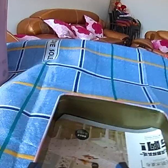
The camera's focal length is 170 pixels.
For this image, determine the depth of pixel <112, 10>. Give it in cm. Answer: 384.9 cm.
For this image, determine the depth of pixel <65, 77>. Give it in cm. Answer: 34.9 cm.
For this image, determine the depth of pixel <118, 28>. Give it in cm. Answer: 385.5 cm.
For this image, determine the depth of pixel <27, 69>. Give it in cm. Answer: 38.8 cm.
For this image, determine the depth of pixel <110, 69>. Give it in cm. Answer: 40.8 cm.
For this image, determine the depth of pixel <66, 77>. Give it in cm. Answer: 35.0 cm.
